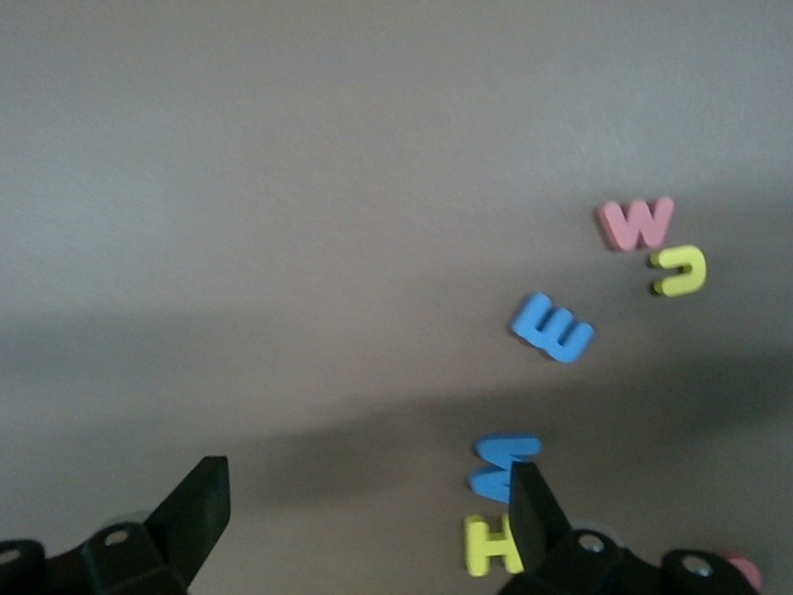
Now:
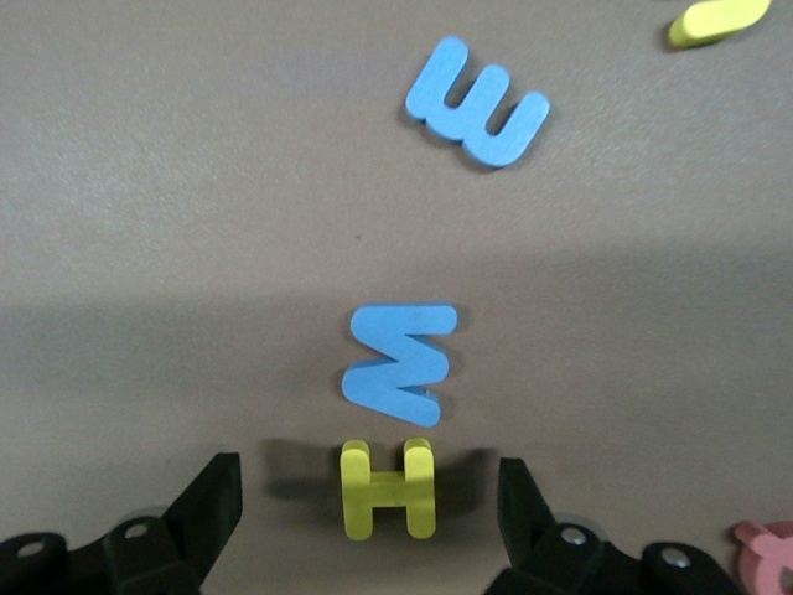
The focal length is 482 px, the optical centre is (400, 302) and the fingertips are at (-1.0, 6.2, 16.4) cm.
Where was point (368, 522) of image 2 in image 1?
[483, 565]
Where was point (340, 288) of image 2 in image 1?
[471, 426]
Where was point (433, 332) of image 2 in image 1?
[526, 453]
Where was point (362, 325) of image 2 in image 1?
[485, 449]
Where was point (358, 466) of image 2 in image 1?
[479, 531]
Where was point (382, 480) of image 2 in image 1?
[493, 539]
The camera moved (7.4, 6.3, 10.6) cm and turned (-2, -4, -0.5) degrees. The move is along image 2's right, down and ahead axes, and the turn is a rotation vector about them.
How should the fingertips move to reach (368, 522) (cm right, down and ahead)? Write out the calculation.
Match in image 1: (483, 565)
Lens distortion: small
Corrected for the turn = (483, 565) rotated by (2, 4, 0.5) degrees = (514, 548)
Disparity in x = 514 − 368 = 146 px
Pixels from centre = 514 − 400 = 114 px
Depth = (focal length × move right − pixels from centre × move ahead) ÷ disparity = (482 × 7.4 − 114 × 10.6) ÷ 146 = (3566.8 − 1208.4) ÷ 146 = 2358.4 ÷ 146 = 16.2 cm
Right of the camera = (x − centre x) × depth ÷ focal length = (368 − 400) × 16.2 ÷ 482 = -1.1 cm
Down from the camera = (y − centre y) × depth ÷ focal length = (522 − 302) × 16.2 ÷ 482 = 7.4 cm
From the fingertips = (right, down, depth) − fingertips = (-1.1, 7.4, 16.2) − (-1.0, 6.2, 16.4) = (-0.1, 1.2, -0.2) cm
Between the fingers? maybe
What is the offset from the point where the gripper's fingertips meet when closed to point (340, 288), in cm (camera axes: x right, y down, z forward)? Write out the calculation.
Match in image 1: (471, 426)
Lens distortion: small
Corrected for the turn = (471, 426) rotated by (2, 4, 0.5) degrees = (504, 410)
Disparity in x = 504 − 340 = 164 px
Pixels from centre = 504 − 400 = 104 px
Depth = (focal length × move right − pixels from centre × move ahead) ÷ disparity = (482 × 7.4 − 104 × 10.6) ÷ 164 = (3566.8 − 1102.4) ÷ 164 = 2464.4 ÷ 164 = 15.0 cm
Right of the camera = (x − centre x) × depth ÷ focal length = (340 − 400) × 15.0 ÷ 482 = -1.9 cm
Down from the camera = (y − centre y) × depth ÷ focal length = (288 − 302) × 15.0 ÷ 482 = -0.4 cm
From the fingertips = (right, down, depth) − fingertips = (-1.9, -0.4, 15.0) − (-1.0, 6.2, 16.4) = (-0.9, -6.6, -1.4) cm
Between the fingers? no
